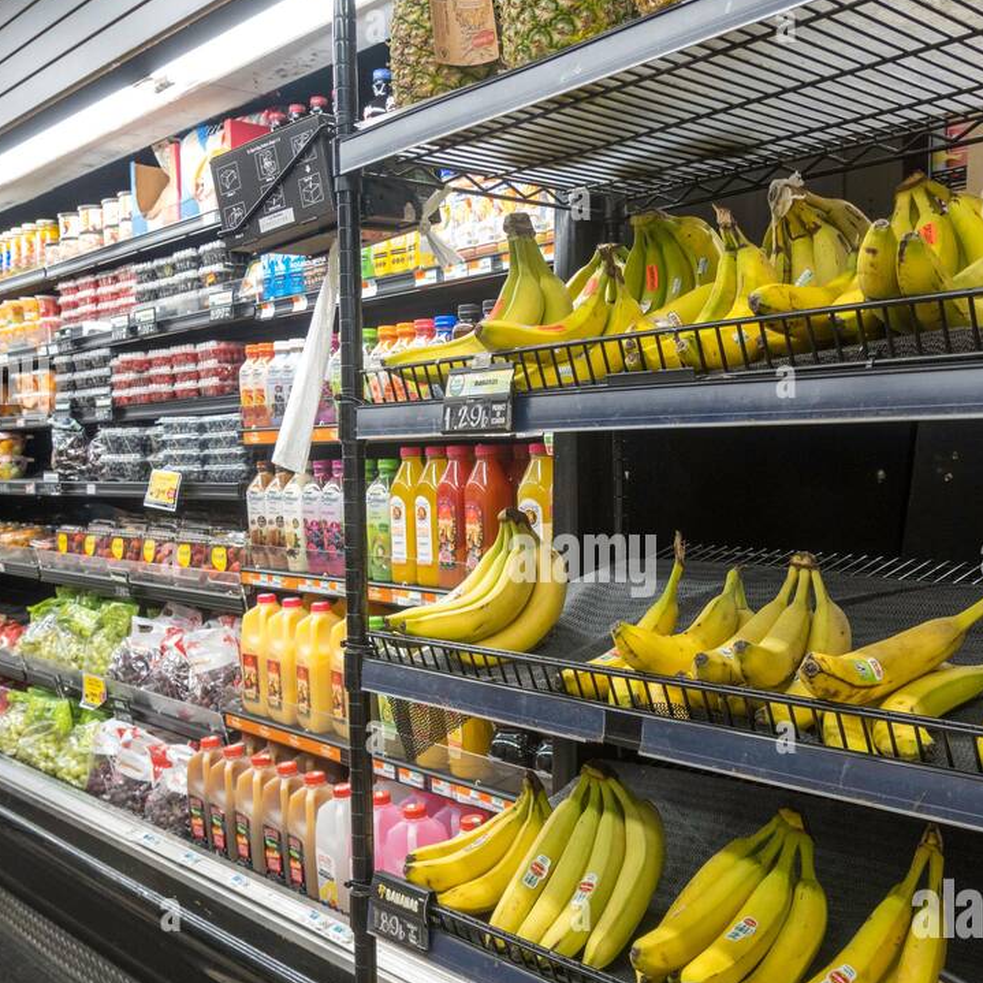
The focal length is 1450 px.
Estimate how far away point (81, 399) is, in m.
3.421
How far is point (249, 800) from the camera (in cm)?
251.6
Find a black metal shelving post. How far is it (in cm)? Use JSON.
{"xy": [356, 599], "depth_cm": 153.3}
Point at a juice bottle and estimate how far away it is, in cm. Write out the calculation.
Position in the image: (453, 516)
Endpoints: (447, 589), (457, 447)
Apparent span = sqrt((457 - 447)^2 + (589 - 447)^2) = 142 px
Real span: about 20.5 cm
Depth = focal length * real span / apparent span = 1450 * 20.5 / 142 = 209.3 cm
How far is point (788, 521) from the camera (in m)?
1.585
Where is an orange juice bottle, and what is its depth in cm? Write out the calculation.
Position in the image: (315, 669)
Endpoints: (312, 736), (317, 599)
Apparent span = sqrt((317 - 312)^2 + (736 - 599)^2) = 137 px
Real span: about 23.1 cm
Depth = focal length * real span / apparent span = 1450 * 23.1 / 137 = 244.5 cm
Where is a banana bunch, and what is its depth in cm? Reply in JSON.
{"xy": [872, 980], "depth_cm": 120.2}
